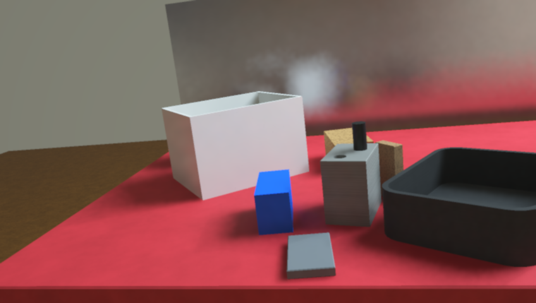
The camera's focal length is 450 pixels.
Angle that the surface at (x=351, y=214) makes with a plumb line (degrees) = 0
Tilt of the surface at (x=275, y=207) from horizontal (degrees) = 90
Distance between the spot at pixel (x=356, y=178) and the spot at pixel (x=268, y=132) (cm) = 21.7
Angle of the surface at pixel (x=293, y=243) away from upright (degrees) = 90
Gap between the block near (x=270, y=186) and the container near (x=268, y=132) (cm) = 8.5
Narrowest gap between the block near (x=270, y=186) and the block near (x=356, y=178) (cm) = 3.7
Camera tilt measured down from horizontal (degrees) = 14
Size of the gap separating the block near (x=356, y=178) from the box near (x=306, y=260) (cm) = 3.8
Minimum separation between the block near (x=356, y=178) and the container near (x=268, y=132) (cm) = 13.8
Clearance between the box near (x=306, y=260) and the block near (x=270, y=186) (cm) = 2.7
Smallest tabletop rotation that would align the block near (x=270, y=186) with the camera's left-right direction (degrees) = 87
